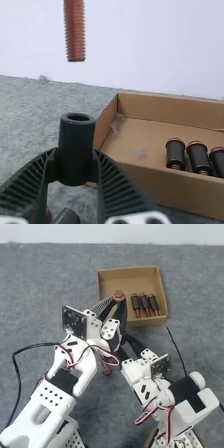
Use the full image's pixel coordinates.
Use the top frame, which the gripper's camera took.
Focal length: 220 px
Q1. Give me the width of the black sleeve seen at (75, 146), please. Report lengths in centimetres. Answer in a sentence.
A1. The real width of the black sleeve seen at (75, 146) is roughly 1.8 centimetres.

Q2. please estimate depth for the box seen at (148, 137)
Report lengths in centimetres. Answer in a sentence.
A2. Measured from the camera, the box seen at (148, 137) is 30.2 centimetres away.

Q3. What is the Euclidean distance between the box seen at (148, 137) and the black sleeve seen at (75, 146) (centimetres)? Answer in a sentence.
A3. The direct distance between the box seen at (148, 137) and the black sleeve seen at (75, 146) works out to 21.3 centimetres.

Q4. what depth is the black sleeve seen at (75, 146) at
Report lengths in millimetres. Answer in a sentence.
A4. The black sleeve seen at (75, 146) is at a depth of 110 millimetres.

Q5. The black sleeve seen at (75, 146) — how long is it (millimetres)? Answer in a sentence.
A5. Physically, the black sleeve seen at (75, 146) is about 39 millimetres in length.

